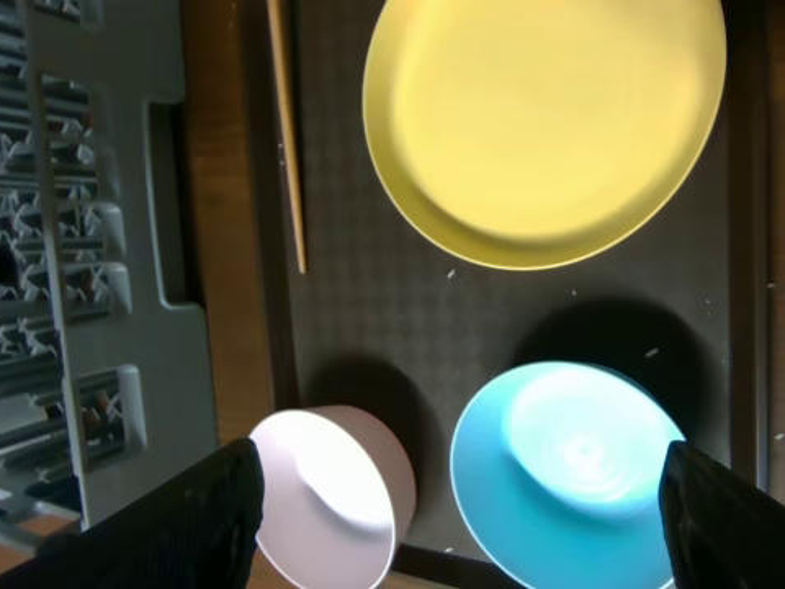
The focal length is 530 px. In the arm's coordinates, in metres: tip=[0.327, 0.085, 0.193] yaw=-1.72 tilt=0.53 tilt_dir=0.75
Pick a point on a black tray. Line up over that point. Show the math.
Black tray: pixel (396, 334)
Where the gripper would land: (618, 323)
Error right in the image ≈ -0.133 m
Error up in the image ≈ -0.018 m
Image right, in the arm's axes = (cos(yaw), sin(yaw)) = (cos(-1.72), sin(-1.72)) = (-0.149, -0.989)
Image up, in the arm's axes = (-sin(yaw), cos(yaw)) = (0.989, -0.149)
Move = error right × image right + error up × image up = -0.133 × (-0.149, -0.989) + (-0.018) × (0.989, -0.149) = (0.002, 0.134) m
New position = tip + move = (0.327, 0.085) + (0.002, 0.134) = (0.329, 0.219) m
Length of the move = √(0.002² + 0.134²) = 0.134 m
Lined up before the move (within 0.02 m)? 0.134 ≥ 0.02, so no
